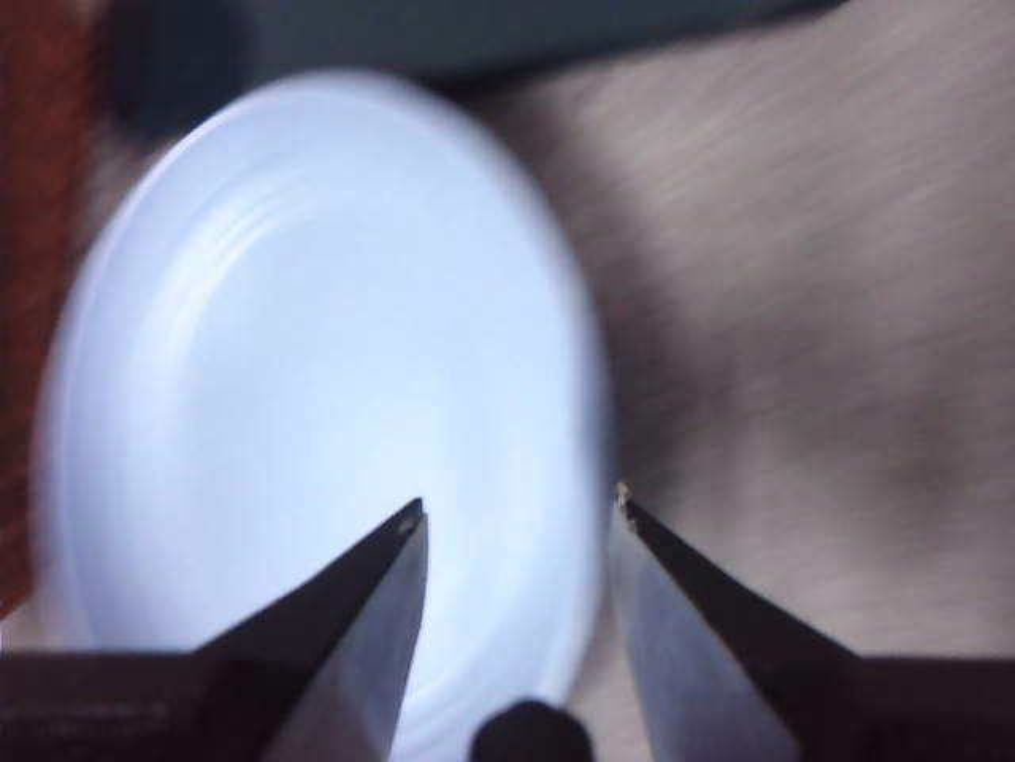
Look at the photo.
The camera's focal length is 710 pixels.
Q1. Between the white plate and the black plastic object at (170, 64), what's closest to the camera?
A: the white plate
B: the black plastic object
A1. A: the white plate

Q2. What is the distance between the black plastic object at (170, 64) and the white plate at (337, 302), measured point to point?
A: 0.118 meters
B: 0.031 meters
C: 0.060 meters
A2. A: 0.118 meters

